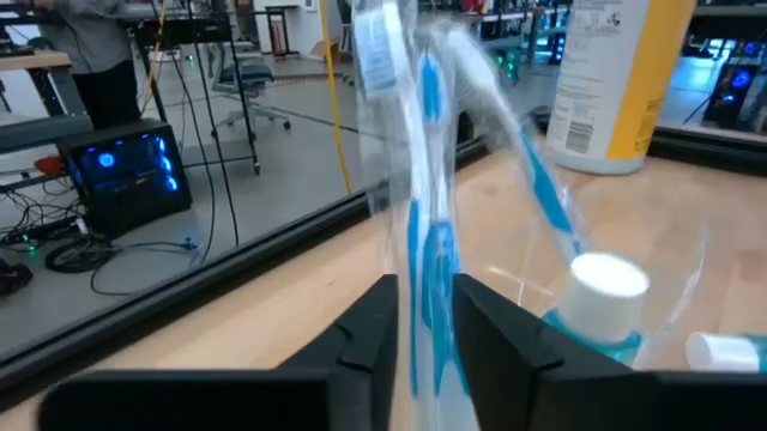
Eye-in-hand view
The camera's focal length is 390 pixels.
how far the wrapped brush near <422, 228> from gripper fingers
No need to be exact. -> Distance is 2 centimetres.
